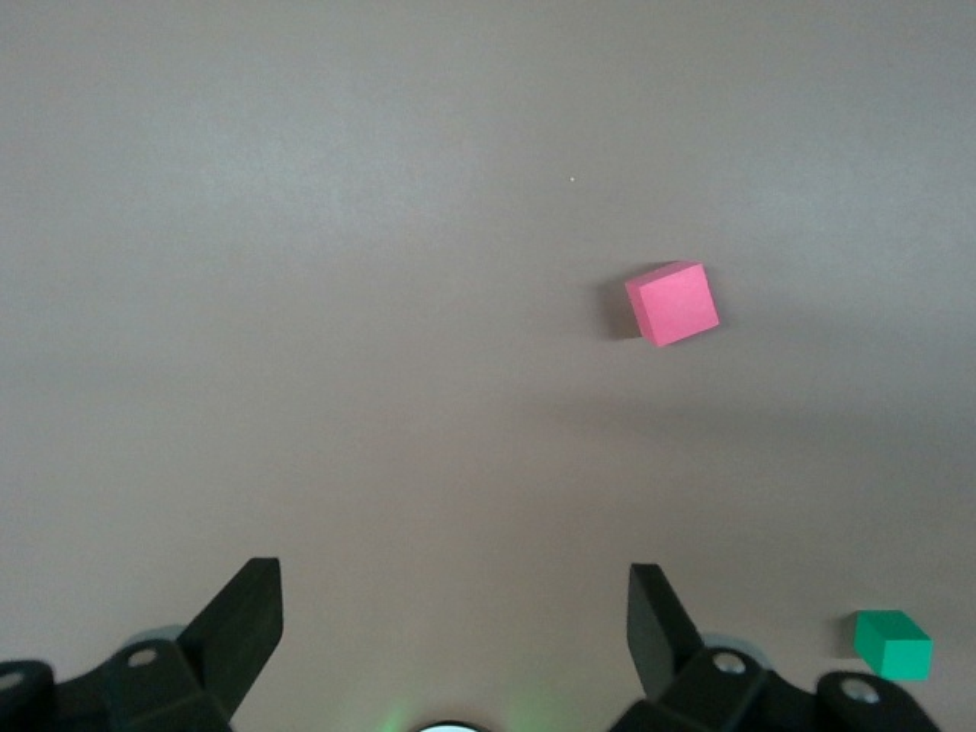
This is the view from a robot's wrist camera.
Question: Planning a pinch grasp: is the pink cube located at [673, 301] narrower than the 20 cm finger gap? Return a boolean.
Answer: True

